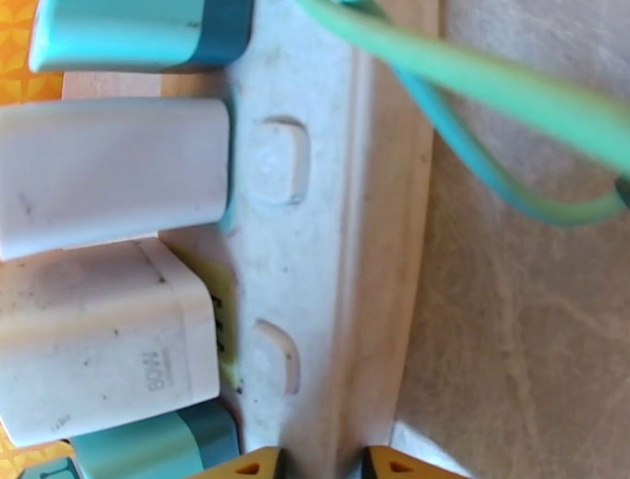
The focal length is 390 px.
Please tell me the depth of the surface at (191, 357) as seen from the camera.
=> ~8.2 centimeters
How far would I have to move to get from the surface at (549, 436) to the surface at (148, 163) in a straight line?
=> ~10.3 centimeters
Is the surface at (53, 274) less than 5 centimeters away from where the picture was taken? (yes/no)
=> no
Is the surface at (196, 41) in excess of 12 centimeters from the lens? (yes/no)
=> no
In this photo, does the surface at (279, 384) lie less than 14 centimeters from the point the shot was taken from? (yes/no)
=> yes
